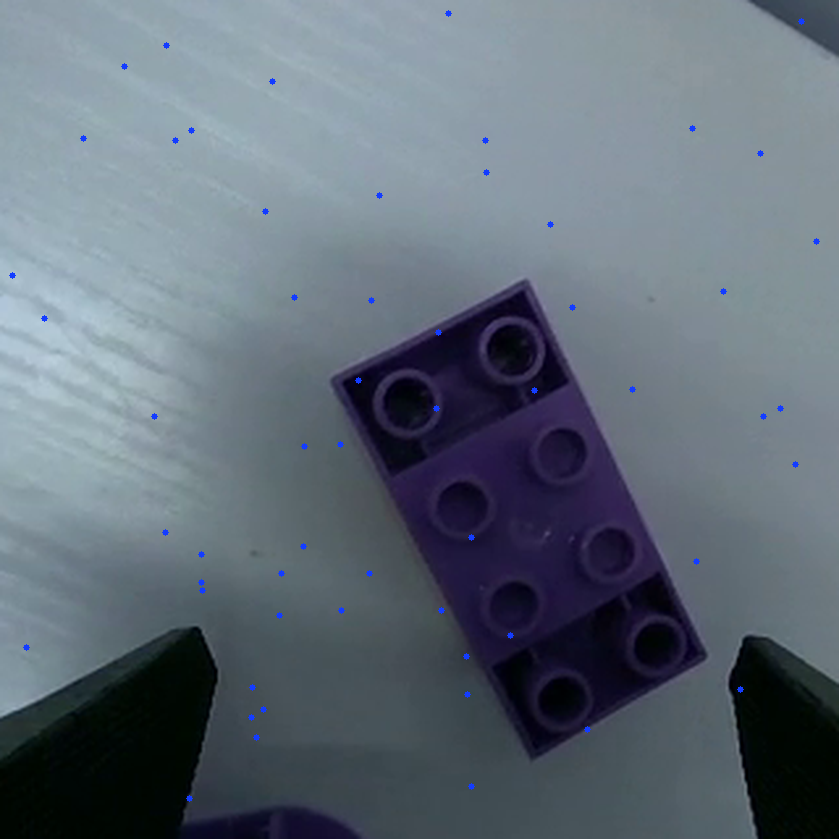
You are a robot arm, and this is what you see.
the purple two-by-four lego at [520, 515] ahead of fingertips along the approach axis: 1.1 cm
